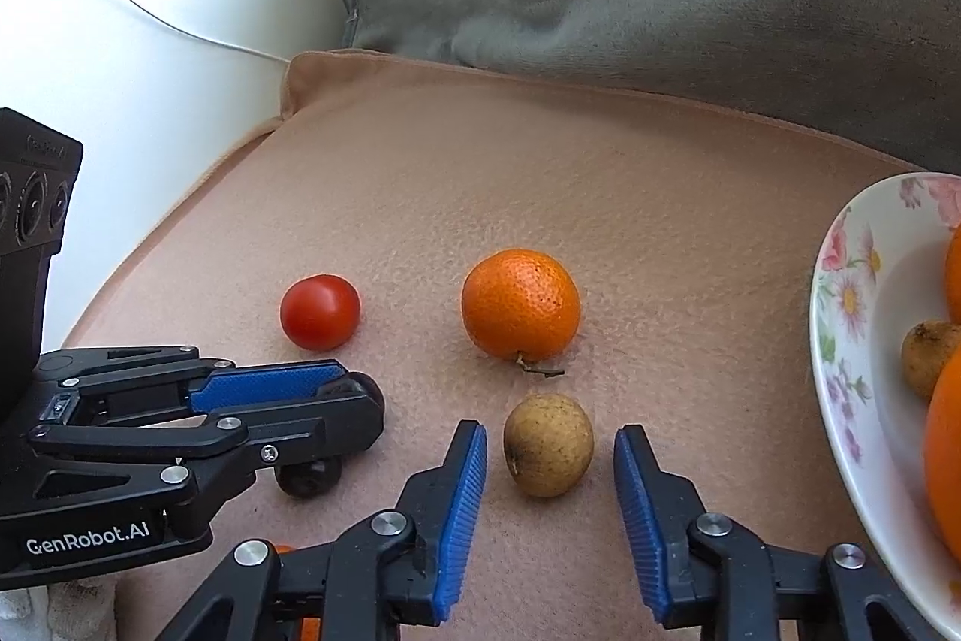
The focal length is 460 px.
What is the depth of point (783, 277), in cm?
15.0
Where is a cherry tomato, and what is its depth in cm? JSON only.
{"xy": [318, 310], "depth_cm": 16.1}
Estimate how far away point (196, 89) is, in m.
0.257
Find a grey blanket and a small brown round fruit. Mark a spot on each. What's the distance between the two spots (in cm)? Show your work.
Grey blanket: at (814, 19), depth ≈ 12.7 cm
Small brown round fruit: at (548, 429), depth ≈ 11.4 cm
Gap across the image ≈ 17.6 cm
Depth gap = 12.7 - 11.4 = 1.3 cm
Distance = sqrt(gap across the image^2 + depth gap^2) = sqrt(17.6^2 + 1.3^2) = 17.6 cm
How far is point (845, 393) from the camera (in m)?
0.098
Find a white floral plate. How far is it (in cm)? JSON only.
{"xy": [878, 273], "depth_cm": 12.3}
